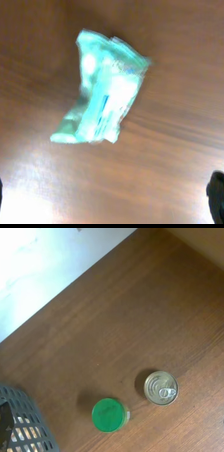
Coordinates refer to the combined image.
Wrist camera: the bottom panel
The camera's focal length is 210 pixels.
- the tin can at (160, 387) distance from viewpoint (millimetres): 458
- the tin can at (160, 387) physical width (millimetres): 75
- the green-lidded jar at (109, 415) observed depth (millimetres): 413
